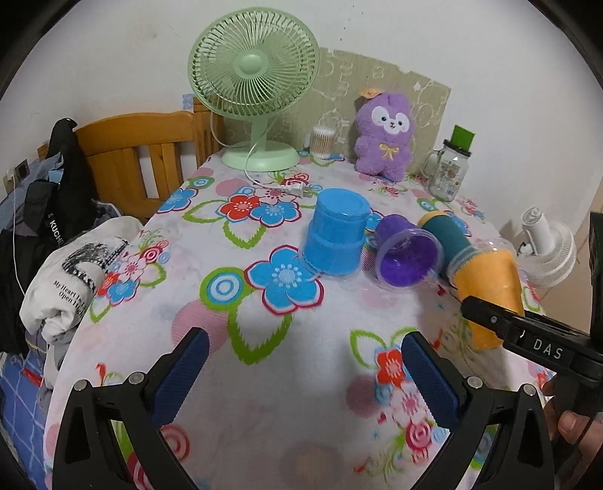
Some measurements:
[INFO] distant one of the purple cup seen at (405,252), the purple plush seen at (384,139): purple plush
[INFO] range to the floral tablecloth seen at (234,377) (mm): 166
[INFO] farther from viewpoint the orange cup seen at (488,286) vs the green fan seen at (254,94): green fan
